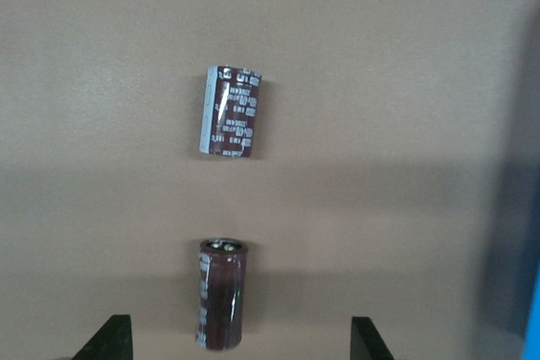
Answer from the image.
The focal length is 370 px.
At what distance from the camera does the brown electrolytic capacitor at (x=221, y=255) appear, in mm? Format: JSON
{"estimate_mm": 210}
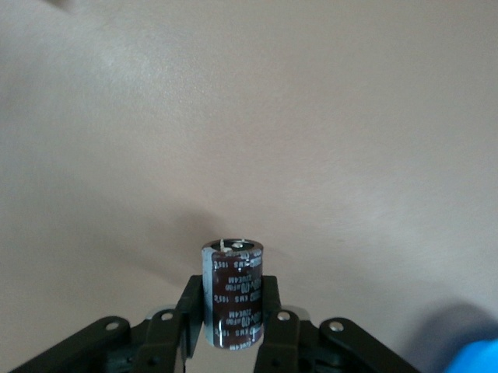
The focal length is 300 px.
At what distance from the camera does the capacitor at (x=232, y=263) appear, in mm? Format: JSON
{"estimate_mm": 133}
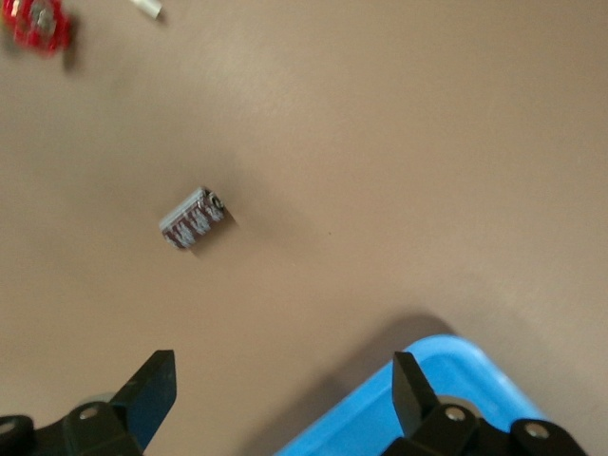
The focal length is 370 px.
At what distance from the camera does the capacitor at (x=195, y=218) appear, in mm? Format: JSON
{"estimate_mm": 281}
